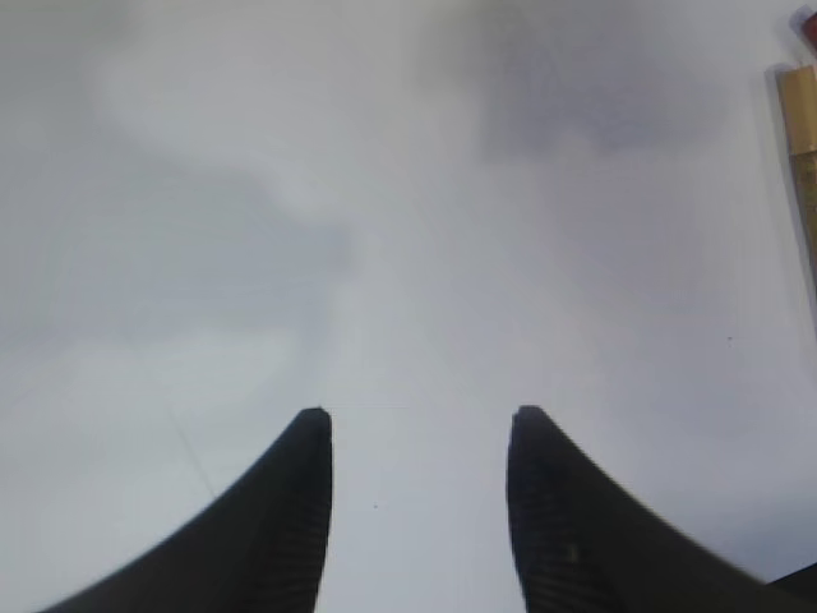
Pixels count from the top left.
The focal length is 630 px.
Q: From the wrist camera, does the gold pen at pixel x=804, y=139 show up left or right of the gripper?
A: right
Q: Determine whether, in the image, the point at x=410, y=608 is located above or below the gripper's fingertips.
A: below
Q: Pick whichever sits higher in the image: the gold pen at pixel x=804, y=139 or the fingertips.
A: the gold pen at pixel x=804, y=139
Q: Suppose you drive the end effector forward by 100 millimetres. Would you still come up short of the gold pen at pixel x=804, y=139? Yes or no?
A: yes
